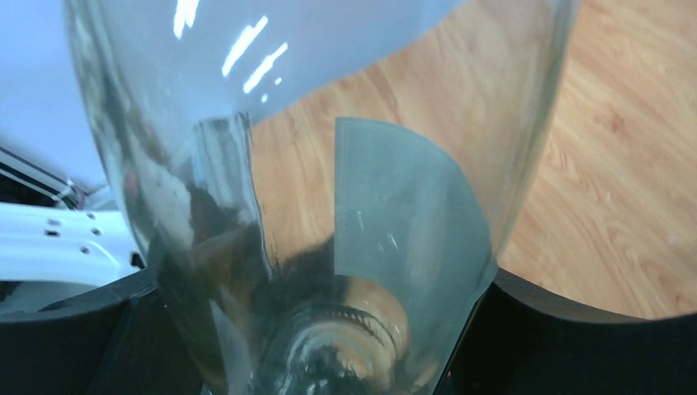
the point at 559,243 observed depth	0.363 metres
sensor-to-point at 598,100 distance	0.429 metres
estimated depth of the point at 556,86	0.455 metres
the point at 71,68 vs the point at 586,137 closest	The point at 586,137
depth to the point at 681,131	0.382 metres
